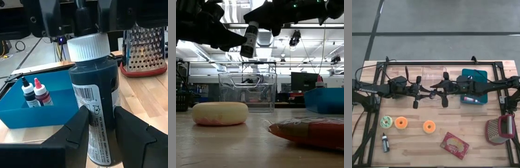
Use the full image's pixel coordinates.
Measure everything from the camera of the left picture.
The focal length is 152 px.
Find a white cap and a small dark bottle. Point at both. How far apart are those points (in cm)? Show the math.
White cap: pixel (87, 46), depth ≈ 9.2 cm
Small dark bottle: pixel (94, 93), depth ≈ 9.5 cm
Offset in the image plane ≈ 3.0 cm
Depth offset = 9.5 − 9.2 = 0.3 cm
Distance = √(offset in the image plane² + depth offset²) = √(3.0² + 0.3²) = 3.0 cm
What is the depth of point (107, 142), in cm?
10.3
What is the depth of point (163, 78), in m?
0.490
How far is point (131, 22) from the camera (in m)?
0.125
